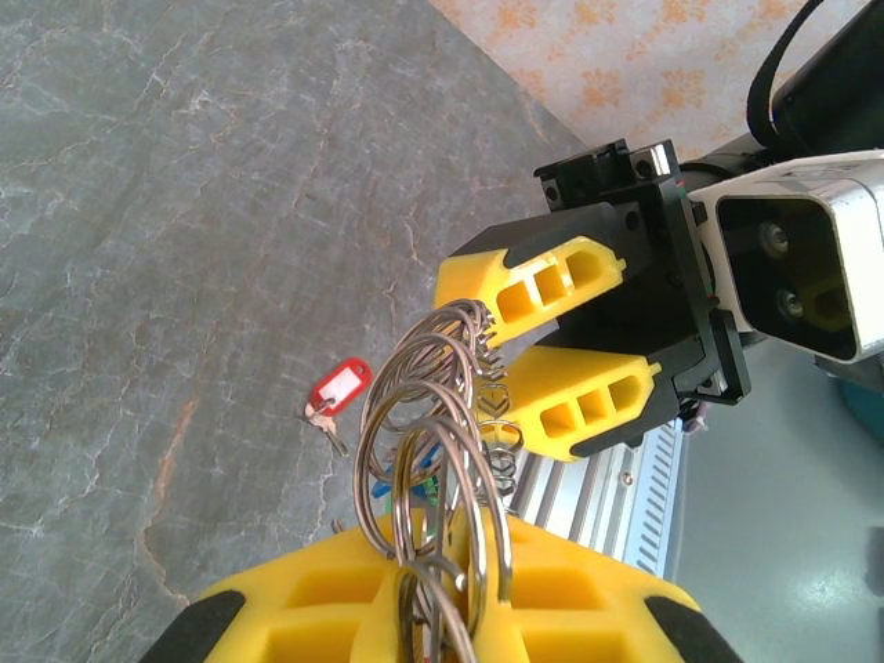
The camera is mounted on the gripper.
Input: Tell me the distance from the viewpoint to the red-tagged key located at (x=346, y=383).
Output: 13.6 inches
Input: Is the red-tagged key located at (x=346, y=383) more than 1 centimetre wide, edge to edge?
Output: Yep
